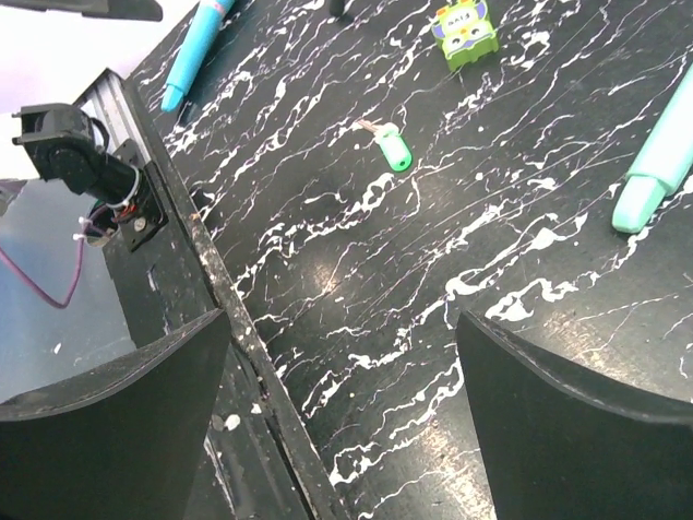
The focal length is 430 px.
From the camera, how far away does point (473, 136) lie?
1.286 ft

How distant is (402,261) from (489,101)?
171mm

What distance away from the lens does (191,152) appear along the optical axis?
1.897 ft

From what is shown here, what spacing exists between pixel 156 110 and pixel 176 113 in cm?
5.1

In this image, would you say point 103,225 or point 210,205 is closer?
point 210,205

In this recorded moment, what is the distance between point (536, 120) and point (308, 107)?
256 mm

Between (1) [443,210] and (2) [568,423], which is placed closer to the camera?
(2) [568,423]

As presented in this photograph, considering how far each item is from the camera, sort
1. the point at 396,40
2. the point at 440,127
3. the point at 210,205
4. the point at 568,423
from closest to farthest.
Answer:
the point at 568,423
the point at 440,127
the point at 396,40
the point at 210,205

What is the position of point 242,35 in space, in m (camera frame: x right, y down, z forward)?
(-0.150, -0.324, 0.616)

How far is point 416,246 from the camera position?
38.1 centimetres

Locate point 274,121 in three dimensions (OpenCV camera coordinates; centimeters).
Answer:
(-8.8, -16.8, 52.2)

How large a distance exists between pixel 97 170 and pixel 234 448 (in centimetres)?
37.3

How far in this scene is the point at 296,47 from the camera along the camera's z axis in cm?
55.1

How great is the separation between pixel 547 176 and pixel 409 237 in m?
0.124

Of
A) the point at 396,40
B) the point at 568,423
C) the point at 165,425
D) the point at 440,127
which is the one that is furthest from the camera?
the point at 396,40

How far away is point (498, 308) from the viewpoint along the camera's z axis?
0.331 m

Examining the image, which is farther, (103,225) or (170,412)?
(103,225)

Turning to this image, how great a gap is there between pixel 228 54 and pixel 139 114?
0.598ft

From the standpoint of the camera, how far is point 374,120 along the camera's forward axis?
1.479ft

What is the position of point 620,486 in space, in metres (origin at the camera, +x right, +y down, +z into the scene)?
(0.040, 0.033, 0.062)

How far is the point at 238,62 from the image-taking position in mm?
599

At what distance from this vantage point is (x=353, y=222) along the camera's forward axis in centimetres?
42.0

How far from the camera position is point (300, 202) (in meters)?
0.460
